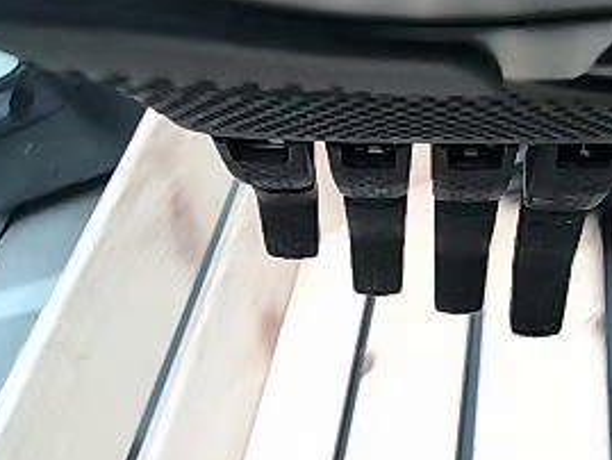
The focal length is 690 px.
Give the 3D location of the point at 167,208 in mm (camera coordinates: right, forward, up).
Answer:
(-67, 358, 10)

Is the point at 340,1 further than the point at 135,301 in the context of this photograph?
No

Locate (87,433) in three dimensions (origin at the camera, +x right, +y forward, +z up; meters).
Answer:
(-0.090, 0.292, -0.085)

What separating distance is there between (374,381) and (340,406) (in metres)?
0.02

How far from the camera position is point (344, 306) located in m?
0.41

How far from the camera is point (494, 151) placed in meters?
0.12

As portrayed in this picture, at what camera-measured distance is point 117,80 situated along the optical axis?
73 millimetres

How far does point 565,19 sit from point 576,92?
2.1cm

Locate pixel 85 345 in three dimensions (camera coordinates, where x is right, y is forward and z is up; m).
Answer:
(-0.092, 0.304, -0.049)

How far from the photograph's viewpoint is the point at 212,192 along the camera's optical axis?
0.38 meters

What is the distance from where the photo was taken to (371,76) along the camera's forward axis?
0.07 metres

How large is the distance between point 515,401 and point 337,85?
267 mm

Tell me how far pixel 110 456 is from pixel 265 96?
0.26 meters

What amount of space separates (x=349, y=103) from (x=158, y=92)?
2.0 cm

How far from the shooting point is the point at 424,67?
0.208ft

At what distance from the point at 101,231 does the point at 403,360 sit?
0.521 feet

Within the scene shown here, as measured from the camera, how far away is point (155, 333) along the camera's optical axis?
0.33m

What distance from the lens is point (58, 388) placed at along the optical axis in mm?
288

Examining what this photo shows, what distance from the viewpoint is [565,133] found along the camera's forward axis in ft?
0.28
